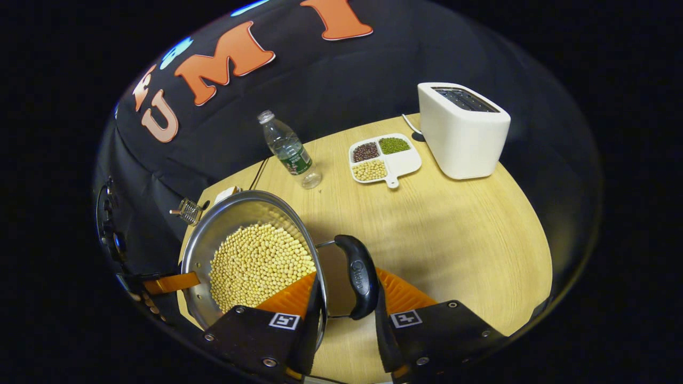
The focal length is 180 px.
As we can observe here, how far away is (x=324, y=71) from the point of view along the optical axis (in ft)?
1.270

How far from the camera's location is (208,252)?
215 mm

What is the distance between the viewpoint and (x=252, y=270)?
0.639 feet

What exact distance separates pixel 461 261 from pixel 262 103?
704mm

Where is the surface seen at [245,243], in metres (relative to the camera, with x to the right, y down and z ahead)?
(-0.151, 0.083, 0.226)

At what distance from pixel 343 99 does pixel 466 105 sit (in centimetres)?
40.5

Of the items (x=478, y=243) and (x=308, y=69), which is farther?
(x=308, y=69)

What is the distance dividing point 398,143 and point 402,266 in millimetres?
325

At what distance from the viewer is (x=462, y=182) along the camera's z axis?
284 mm

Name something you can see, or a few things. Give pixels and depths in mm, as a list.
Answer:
- wooden table [453,234]: 233 mm
- toaster [461,130]: 195 mm

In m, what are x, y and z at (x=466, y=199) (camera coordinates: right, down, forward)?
(0.233, 0.007, 0.261)

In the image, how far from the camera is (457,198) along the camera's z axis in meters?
0.270

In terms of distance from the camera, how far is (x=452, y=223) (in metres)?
0.246

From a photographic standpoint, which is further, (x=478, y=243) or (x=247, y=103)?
(x=247, y=103)

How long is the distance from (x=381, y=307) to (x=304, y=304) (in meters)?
0.048

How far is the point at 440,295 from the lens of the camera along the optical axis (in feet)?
0.593

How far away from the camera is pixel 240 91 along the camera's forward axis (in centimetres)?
39.1

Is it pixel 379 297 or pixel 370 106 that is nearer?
pixel 379 297
